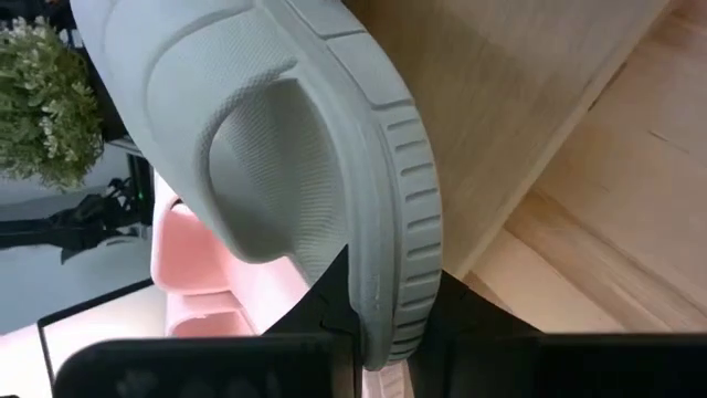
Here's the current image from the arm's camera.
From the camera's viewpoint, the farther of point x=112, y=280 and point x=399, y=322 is point x=112, y=280.
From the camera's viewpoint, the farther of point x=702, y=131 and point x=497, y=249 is point x=497, y=249.
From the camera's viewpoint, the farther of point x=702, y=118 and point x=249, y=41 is point x=702, y=118.
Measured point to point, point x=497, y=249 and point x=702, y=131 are 8.2 cm apart.
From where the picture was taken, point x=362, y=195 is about 6.5 cm away.
